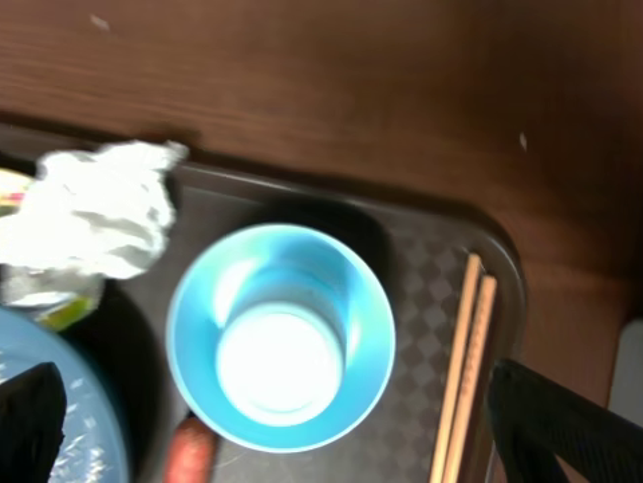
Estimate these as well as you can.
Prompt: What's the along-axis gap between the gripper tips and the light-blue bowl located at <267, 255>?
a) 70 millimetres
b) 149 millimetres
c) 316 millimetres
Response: b

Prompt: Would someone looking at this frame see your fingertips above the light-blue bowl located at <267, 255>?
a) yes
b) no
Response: b

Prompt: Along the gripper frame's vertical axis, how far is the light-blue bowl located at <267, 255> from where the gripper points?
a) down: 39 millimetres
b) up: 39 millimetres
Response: a

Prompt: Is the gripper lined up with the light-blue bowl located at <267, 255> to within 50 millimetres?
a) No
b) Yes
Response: b

